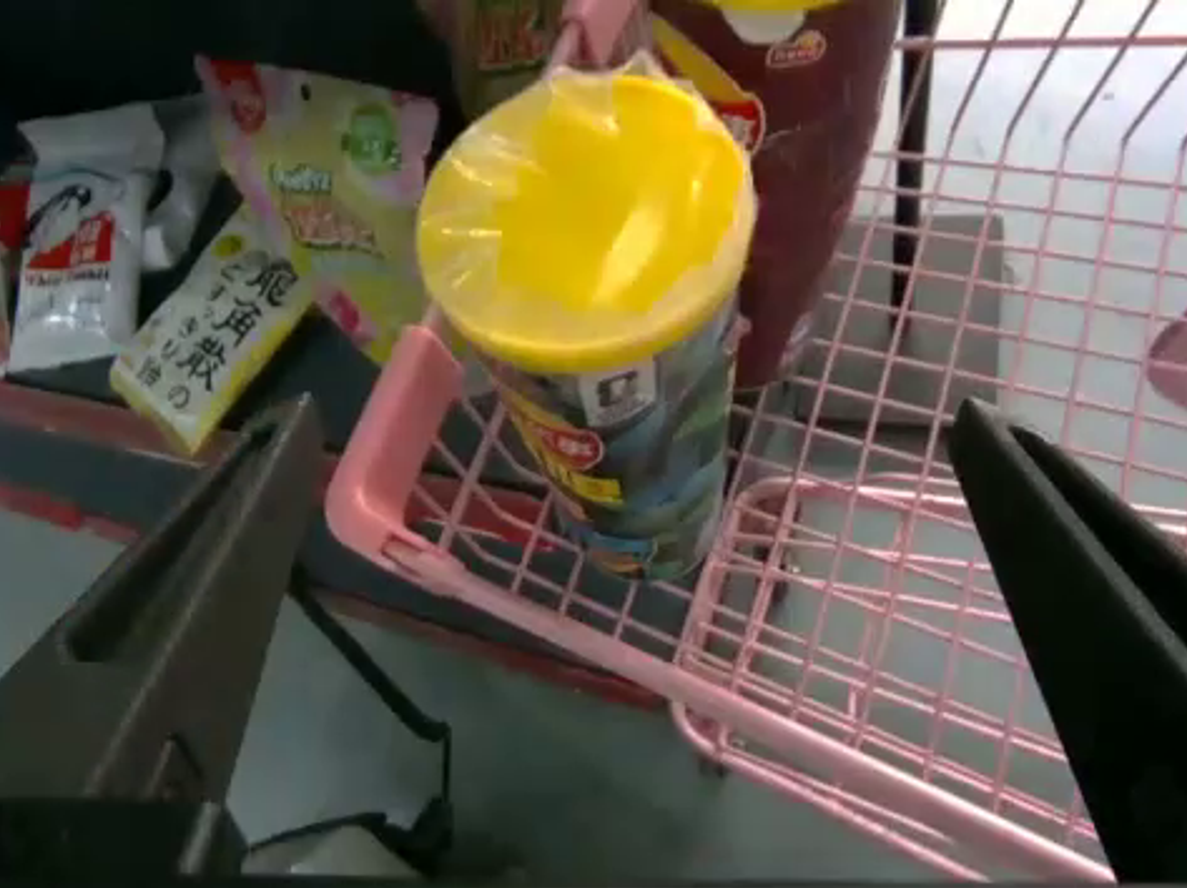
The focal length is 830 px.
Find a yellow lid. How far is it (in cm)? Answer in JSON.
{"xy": [585, 216], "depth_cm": 15.7}
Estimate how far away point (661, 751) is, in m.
0.904
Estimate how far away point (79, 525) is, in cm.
118.8
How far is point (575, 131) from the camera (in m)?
0.164
